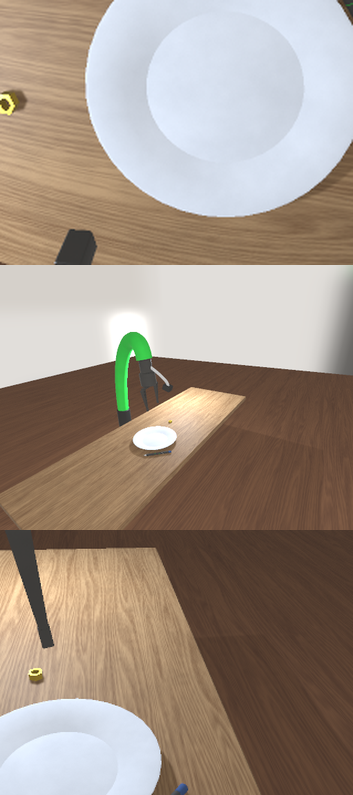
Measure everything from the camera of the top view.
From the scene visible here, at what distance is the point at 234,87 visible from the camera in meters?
0.297

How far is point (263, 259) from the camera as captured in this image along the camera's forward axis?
0.372 metres

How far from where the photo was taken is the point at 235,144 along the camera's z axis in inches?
12.50

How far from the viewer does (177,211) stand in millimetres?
359

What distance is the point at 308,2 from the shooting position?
0.251m

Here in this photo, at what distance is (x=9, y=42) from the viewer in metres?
0.314

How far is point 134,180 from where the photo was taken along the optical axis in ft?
1.076
